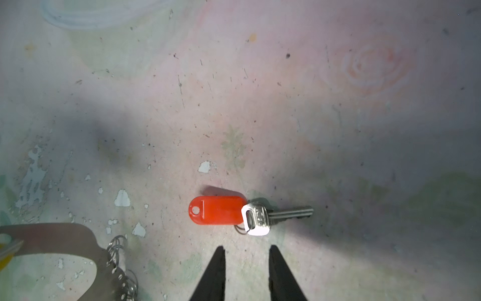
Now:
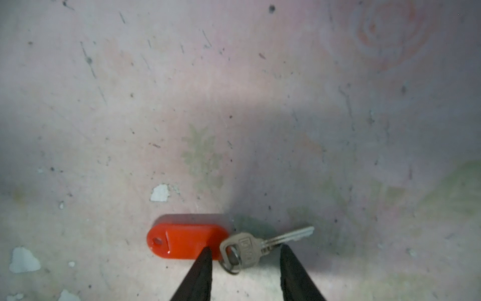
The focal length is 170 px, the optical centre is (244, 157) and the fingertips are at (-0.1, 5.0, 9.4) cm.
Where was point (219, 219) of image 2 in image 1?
[239, 190]
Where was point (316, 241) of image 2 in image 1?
[309, 221]
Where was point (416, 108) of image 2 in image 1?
[397, 124]
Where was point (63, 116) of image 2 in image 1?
[161, 114]
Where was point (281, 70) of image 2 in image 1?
[291, 93]
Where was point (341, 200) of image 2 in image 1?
[331, 190]
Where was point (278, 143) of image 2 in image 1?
[285, 141]
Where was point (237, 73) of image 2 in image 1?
[262, 94]
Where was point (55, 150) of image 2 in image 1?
[153, 133]
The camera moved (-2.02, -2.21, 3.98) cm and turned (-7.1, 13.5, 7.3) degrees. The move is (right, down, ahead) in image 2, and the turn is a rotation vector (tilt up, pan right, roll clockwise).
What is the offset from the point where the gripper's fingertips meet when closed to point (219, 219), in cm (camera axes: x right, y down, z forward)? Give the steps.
Match in image 1: (239, 190)
Lens distortion: small
With the camera's turn undone = (239, 190) rotated by (7.1, -13.5, -7.3) degrees = (201, 172)
Shift in y = 172 − 219 = -47 px
Pixels from centre = 172 − 157 = 15 px
Depth = (focal length × move down − pixels from centre × move ahead) ÷ shift = (170 × (-2.21) − 15 × 3.98) ÷ (-47) = (-375.7 − 59.7) ÷ (-47) = -435.4 ÷ (-47) = 9.3 cm
Right of the camera ≈ -1.4 cm
Down from the camera ≈ 3.2 cm
From the fingertips = (right, down, depth) − fingertips = (-1.4, 3.2, 9.3) − (-0.1, 5.0, 9.4) = (-1.3, -1.8, -0.1) cm
Between the fingers? maybe
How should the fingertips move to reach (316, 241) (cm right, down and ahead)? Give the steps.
Match in image 1: (309, 221)
Lens distortion: small
With the camera's turn undone = (309, 221) rotated by (7.1, -13.5, -7.3) degrees = (270, 189)
Shift in y = 189 − 241 = -52 px
Pixels from centre = 189 − 157 = 32 px
Depth = (focal length × move down − pixels from centre × move ahead) ÷ shift = (170 × (-2.21) − 32 × 3.98) ÷ (-52) = (-375.7 − 127.36) ÷ (-52) = -503.06 ÷ (-52) = 9.7 cm
Right of the camera ≈ 4.1 cm
Down from the camera ≈ 4.5 cm
From the fingertips = (right, down, depth) − fingertips = (4.1, 4.5, 9.7) − (-0.1, 5.0, 9.4) = (4.2, -0.5, 0.3) cm
Between the fingers? maybe
